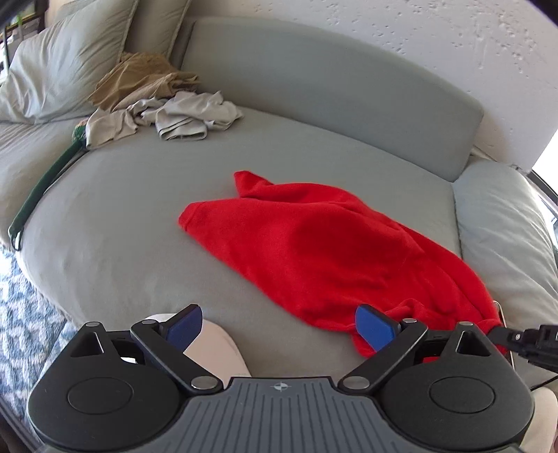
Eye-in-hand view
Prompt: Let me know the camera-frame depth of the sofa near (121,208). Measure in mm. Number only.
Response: 321

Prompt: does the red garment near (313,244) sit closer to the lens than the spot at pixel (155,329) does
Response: No.

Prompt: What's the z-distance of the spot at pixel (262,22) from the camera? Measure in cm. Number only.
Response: 51

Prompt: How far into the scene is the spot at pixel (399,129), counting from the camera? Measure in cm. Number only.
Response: 56

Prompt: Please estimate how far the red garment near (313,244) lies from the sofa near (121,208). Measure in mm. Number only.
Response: 273

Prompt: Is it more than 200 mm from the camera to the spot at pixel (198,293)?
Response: Yes.

